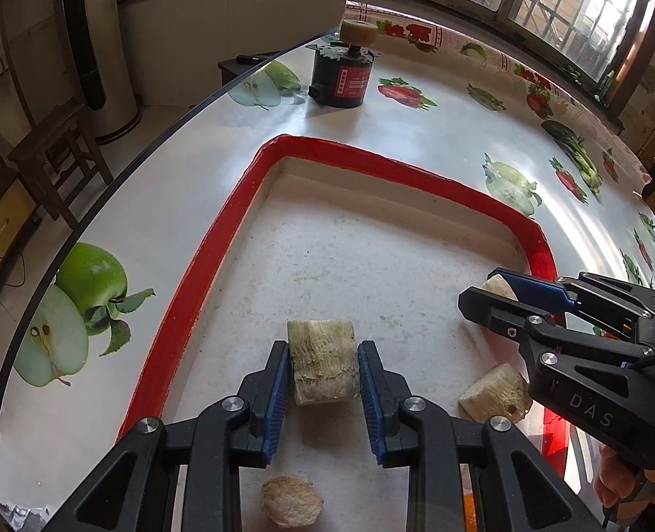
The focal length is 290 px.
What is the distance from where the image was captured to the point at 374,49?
39.1 centimetres

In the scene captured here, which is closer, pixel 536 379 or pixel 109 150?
pixel 536 379

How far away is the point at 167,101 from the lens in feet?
4.759

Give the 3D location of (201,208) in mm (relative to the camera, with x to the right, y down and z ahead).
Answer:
(-78, -36, 165)

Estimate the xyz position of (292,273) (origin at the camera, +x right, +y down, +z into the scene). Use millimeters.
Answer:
(-19, 4, 151)

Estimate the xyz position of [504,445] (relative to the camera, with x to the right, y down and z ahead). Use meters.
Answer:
(0.048, 0.048, 0.055)

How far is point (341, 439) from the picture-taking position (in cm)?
11.1

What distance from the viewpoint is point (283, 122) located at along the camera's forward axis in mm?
229

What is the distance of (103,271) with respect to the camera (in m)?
0.125

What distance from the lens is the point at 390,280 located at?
15.9 cm

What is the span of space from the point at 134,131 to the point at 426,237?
189.7 cm

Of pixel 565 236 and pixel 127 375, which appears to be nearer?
pixel 127 375

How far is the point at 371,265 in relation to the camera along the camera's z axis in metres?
0.162

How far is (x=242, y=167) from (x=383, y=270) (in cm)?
12.0

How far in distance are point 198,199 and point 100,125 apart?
181.6 cm

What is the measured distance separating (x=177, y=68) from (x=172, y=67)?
44 mm

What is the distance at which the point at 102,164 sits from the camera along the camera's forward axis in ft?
3.350

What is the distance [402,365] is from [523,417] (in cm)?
6.9

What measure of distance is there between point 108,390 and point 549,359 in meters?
0.196

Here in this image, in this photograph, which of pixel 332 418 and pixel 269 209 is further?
pixel 269 209

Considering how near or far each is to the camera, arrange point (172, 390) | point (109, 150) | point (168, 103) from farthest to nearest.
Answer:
point (168, 103) > point (109, 150) > point (172, 390)

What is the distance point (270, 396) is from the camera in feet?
0.272

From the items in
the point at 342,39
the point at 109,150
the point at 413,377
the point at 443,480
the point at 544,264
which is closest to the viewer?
the point at 443,480
